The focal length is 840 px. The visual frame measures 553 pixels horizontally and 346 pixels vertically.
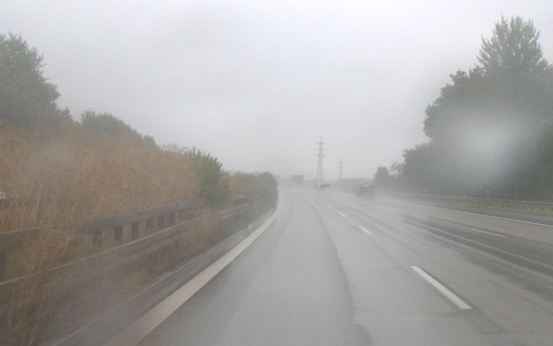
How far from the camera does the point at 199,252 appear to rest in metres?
17.6

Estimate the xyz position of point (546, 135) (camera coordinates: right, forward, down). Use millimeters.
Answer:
(21102, 64368, -2784)

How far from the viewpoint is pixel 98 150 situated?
13.8 meters

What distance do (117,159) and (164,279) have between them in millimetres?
2501

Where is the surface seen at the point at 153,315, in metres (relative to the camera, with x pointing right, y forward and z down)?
(-1.46, 10.04, 1.61)

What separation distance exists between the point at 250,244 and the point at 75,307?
13.3 m

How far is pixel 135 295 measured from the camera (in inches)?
432

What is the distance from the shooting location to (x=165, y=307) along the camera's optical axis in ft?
34.8

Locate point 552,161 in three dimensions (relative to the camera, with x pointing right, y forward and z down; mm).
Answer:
(20864, 62138, -841)

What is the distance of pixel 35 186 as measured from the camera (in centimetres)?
1291

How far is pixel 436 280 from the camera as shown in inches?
547

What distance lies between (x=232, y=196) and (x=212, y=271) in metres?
9.70

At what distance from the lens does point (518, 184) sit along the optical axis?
219ft

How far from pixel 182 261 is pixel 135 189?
1928 millimetres

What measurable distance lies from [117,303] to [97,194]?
2.56 metres

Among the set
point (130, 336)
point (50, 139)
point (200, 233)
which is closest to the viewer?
point (130, 336)

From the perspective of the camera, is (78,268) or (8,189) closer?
(78,268)

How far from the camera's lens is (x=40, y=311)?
7801mm

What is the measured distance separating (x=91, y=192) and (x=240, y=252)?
7652 millimetres

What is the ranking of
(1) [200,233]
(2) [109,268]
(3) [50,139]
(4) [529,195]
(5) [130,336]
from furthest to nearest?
(4) [529,195] > (1) [200,233] > (3) [50,139] > (2) [109,268] > (5) [130,336]

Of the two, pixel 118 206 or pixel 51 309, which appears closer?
pixel 51 309

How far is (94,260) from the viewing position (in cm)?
805
